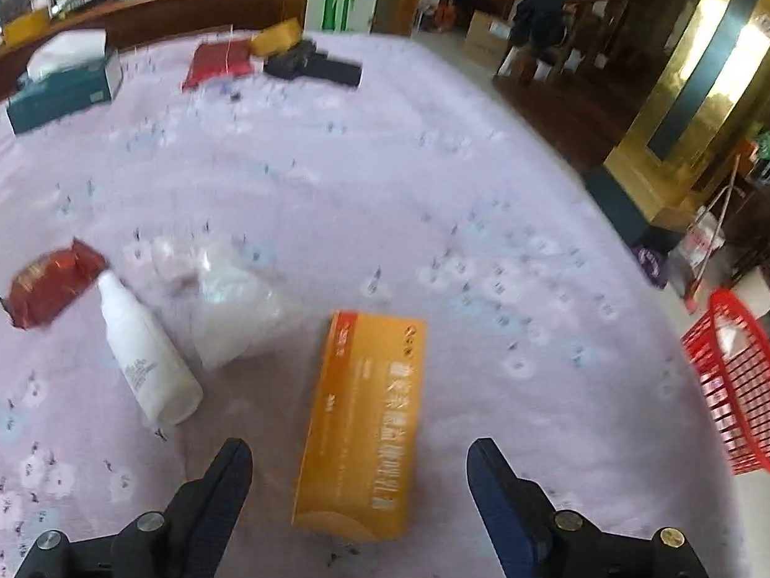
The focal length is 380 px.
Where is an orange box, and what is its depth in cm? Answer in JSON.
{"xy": [357, 462], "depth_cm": 14.9}
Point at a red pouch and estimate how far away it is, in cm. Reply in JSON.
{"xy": [216, 59], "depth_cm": 34.9}
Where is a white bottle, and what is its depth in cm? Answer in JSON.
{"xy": [164, 386], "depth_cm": 15.0}
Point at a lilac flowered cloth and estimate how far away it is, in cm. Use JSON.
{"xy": [398, 196], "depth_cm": 27.1}
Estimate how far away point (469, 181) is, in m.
0.297
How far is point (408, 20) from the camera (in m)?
0.640
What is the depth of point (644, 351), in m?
0.232
